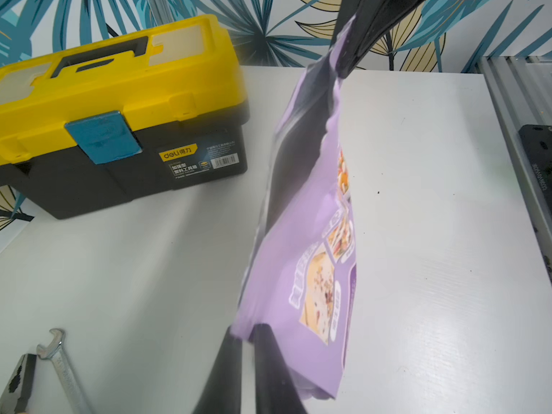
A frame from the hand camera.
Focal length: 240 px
Only counting the approach direction, the lilac pouch is forward of the fingertip plane by 21 millimeters.
In the end effector frame, the vertical misalignment between the approach axis and the yellow-and-black toolbox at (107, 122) is 32 millimeters up.
Measured in the wrist cam image, the lilac pouch's vertical distance from the end effector's aim line is 4 millimeters up.
In the gripper's camera frame, the direction toward the wrench is down.
The sideways correction needed to align the end effector with the lilac pouch is 24 millimeters right.
